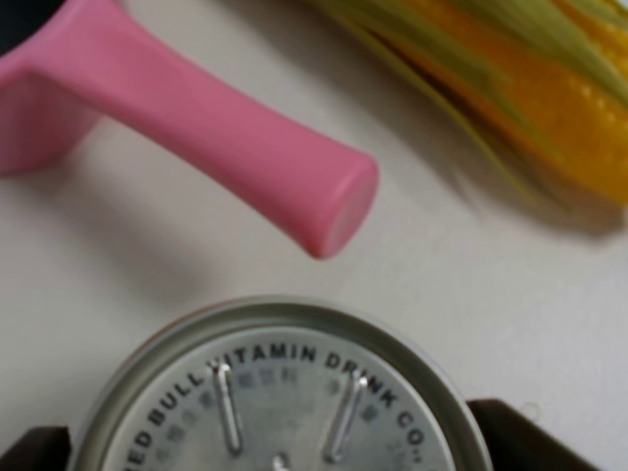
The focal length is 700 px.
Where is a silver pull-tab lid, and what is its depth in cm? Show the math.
Location: (277, 444)
Edge pixels: (87, 423), (475, 423)
Apparent span = 475 - 87 = 388 px
True span: about 5.4 cm
Distance from the camera = focal length * true span / apparent span = 700 * 5.4 / 388 = 9.7 cm
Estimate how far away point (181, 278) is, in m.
0.180
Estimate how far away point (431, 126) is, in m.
0.187
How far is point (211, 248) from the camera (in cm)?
18.0
